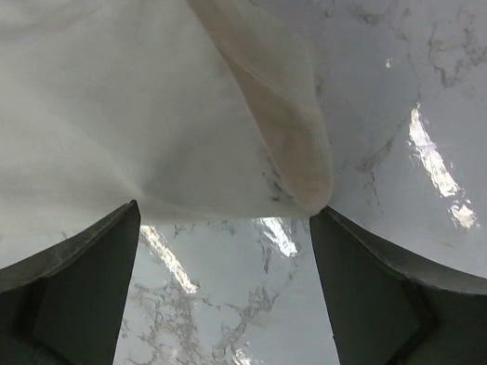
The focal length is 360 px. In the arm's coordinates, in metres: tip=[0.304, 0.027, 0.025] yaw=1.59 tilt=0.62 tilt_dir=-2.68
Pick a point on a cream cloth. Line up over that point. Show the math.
Cream cloth: pixel (72, 76)
Where the gripper would land: (227, 207)
Offset right in the image ≈ -0.062 m
Offset up in the image ≈ 0.054 m
Image right, in the arm's axes = (cos(yaw), sin(yaw)) = (cos(1.59), sin(1.59)) = (-0.019, 1.000)
Image up, in the arm's axes = (-sin(yaw), cos(yaw)) = (-1.000, -0.019)
Move = offset right × image right + offset up × image up = -0.062 × (-0.019, 1.000) + 0.054 × (-1.000, -0.019) = (-0.053, -0.063) m
Target = tip + move = (0.304, 0.027) + (-0.053, -0.063) = (0.251, -0.036) m
Distance to move = √((-0.053)² + (-0.063)²) = 0.082 m
Lined up before the move (within 0.02 m)? 0.082 ≥ 0.02, so no
